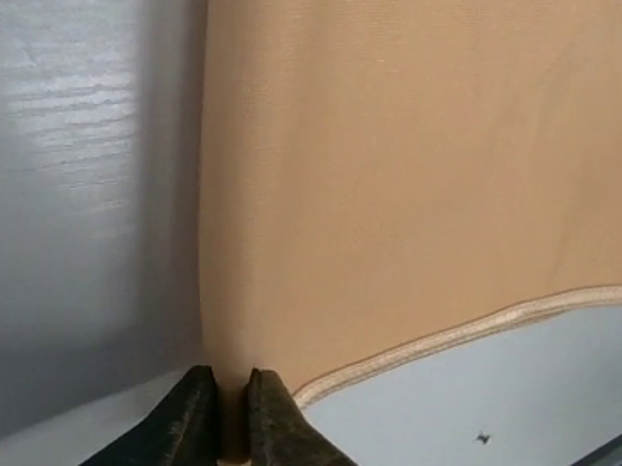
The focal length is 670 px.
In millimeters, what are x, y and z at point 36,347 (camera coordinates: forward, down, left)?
(124, 22, 53)

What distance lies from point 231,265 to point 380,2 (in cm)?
6.1

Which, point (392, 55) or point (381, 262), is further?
point (381, 262)

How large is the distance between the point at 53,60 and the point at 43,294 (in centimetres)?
4.3

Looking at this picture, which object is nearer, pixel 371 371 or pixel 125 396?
pixel 125 396

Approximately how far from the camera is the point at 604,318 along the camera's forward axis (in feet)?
0.97

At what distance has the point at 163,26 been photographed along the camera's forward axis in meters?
0.11

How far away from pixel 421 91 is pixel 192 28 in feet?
0.20

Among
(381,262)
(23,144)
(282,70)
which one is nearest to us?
(23,144)

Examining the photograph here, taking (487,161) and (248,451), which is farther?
(487,161)

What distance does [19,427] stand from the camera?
5.11 inches

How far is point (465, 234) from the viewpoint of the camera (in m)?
0.20

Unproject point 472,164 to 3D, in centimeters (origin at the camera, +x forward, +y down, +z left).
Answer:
(18.3, -1.8, -4.2)

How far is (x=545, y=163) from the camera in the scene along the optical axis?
205 mm

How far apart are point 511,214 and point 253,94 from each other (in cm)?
10.9

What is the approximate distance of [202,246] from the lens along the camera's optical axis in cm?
13.8

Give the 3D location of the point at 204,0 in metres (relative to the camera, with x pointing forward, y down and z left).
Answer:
(0.116, -0.039, 0.018)

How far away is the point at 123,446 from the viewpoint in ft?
0.30

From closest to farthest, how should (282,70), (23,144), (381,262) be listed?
1. (23,144)
2. (282,70)
3. (381,262)

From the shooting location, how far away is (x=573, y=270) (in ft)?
0.81

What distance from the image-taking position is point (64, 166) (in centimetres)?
11.3

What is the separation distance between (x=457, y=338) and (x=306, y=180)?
0.324ft

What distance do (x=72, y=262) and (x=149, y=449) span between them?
0.148ft
